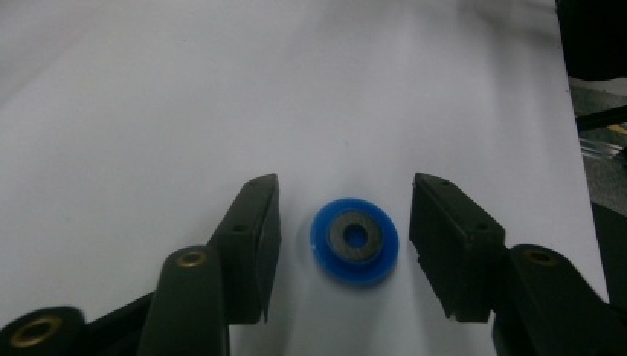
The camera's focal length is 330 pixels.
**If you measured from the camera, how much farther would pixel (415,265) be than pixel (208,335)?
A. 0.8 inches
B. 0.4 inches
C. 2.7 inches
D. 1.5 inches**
C

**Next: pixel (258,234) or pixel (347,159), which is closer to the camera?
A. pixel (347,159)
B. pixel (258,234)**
B

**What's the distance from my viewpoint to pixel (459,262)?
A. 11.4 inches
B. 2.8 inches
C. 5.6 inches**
B

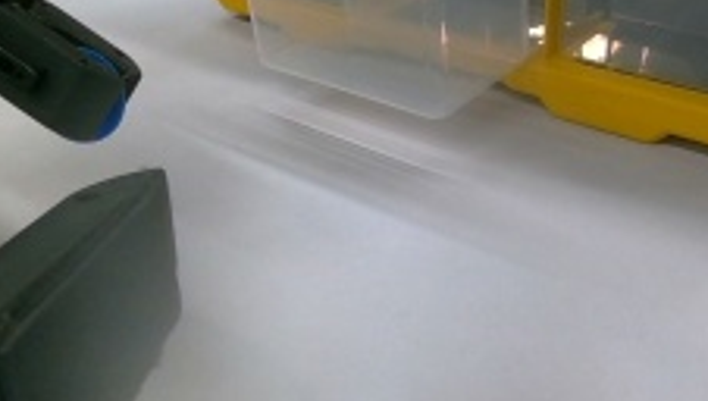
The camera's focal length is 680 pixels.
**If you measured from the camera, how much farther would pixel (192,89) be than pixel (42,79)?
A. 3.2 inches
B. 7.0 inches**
B

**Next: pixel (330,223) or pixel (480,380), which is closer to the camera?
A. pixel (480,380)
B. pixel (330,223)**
A

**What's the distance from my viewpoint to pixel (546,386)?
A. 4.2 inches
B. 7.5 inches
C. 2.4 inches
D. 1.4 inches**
B

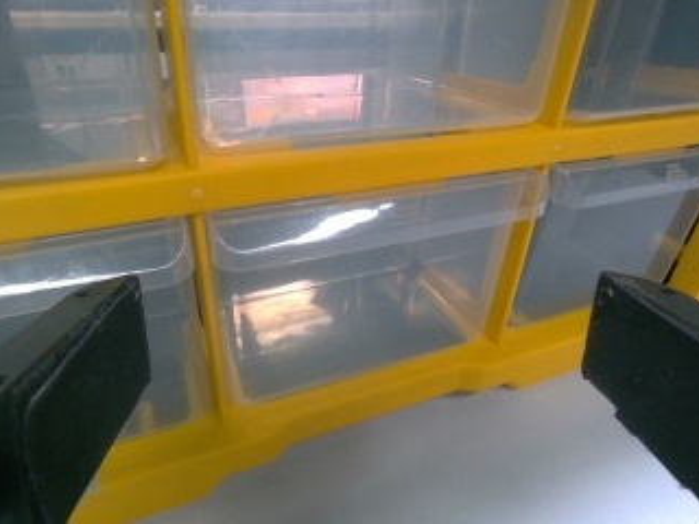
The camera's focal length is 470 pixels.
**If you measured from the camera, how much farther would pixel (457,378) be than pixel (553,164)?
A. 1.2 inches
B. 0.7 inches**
A

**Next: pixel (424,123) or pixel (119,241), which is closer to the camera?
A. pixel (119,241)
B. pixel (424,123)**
A

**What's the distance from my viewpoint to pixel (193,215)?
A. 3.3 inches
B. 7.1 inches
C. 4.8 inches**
C

